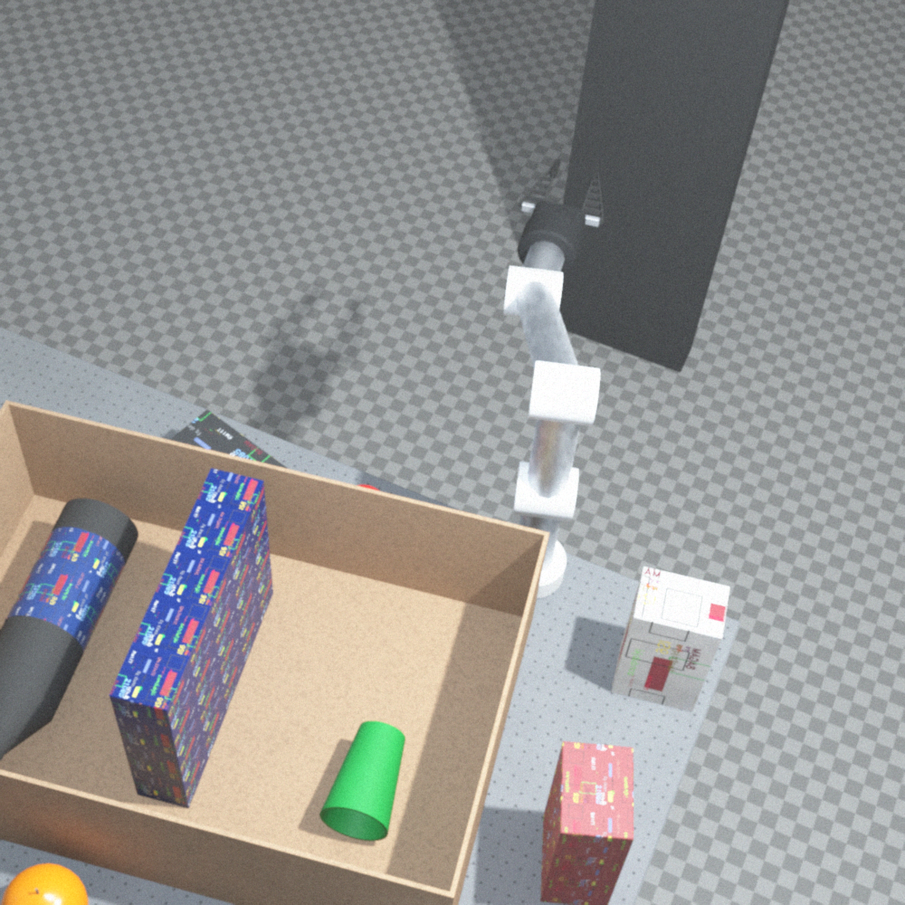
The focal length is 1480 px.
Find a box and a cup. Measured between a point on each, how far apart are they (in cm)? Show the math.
Box: pixel (671, 639), depth: about 149.5 cm
Cup: pixel (366, 784), depth: about 145.0 cm
Gap across the image: about 33.6 cm
Depth gap = 149.5 - 145.0 = 4.5 cm
Distance = sqrt(gap across the image^2 + depth gap^2) = sqrt(33.6^2 + 4.5^2) = 33.9 cm
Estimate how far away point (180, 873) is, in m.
1.412
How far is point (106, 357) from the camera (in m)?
2.935
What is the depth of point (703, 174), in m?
2.598
